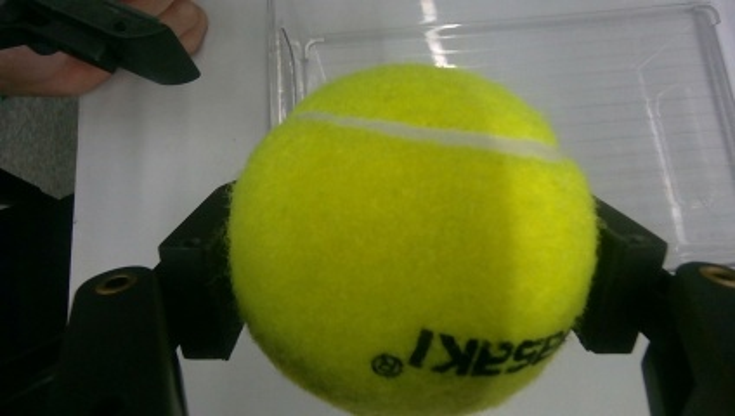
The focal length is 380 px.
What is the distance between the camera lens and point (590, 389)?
0.194 m

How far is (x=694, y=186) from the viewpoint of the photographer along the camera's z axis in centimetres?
21.2

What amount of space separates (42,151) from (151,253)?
1013 millimetres

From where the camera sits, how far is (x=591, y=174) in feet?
0.706

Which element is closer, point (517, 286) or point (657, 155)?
point (517, 286)

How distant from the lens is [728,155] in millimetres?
216

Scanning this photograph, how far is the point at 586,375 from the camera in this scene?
19.5 cm

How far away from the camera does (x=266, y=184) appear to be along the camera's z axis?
6.2 cm

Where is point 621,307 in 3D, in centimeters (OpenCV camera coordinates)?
(5.3, 2.1, 7.8)

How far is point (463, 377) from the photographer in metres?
0.060

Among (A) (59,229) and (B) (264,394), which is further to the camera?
(A) (59,229)

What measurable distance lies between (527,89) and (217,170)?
0.190m

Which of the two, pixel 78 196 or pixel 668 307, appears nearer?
pixel 668 307

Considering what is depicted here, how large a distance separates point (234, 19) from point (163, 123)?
80 mm

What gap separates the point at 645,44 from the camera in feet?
0.741

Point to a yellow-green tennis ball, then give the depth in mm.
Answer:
(411,240), 56 mm

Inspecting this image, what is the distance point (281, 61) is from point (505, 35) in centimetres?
13.8

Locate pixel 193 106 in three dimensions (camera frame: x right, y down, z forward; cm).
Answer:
(-10.5, -6.1, 22.8)

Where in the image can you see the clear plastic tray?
(286,68)
